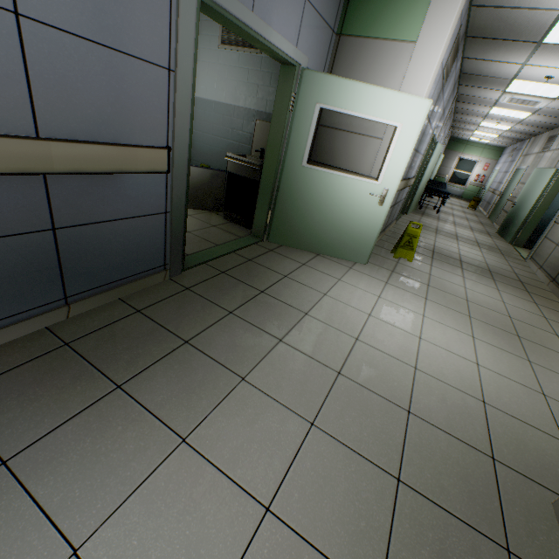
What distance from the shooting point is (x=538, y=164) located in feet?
29.1

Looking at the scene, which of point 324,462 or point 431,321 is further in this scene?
point 431,321

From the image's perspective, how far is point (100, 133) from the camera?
5.44 ft

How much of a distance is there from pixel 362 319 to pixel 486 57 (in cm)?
556

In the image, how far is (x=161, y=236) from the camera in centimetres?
237

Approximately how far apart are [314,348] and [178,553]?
141cm

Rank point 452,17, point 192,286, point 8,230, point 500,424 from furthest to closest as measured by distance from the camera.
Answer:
point 452,17 → point 192,286 → point 500,424 → point 8,230

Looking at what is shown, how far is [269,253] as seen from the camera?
3668 mm

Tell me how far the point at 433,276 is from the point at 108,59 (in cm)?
443

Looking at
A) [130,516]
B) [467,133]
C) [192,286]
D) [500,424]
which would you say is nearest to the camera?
[130,516]

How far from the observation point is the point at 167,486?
1206 mm

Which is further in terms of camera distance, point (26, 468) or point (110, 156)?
point (110, 156)

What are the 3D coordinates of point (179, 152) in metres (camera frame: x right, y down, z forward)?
(-0.78, -0.98, 2.17)

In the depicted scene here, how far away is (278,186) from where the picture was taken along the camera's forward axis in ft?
12.0

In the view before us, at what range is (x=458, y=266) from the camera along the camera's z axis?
16.4ft

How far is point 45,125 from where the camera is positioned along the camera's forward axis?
1.43 m

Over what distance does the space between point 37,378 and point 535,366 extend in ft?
12.9

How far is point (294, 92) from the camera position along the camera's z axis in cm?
320

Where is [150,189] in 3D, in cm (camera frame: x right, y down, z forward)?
(-97, -68, 210)

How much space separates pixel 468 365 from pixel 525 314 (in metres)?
2.11

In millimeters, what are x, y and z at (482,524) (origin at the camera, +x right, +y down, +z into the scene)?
(978, 1180, 1346)

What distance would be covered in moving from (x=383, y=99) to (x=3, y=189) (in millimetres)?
3402

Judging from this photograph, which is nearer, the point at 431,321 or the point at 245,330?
the point at 245,330
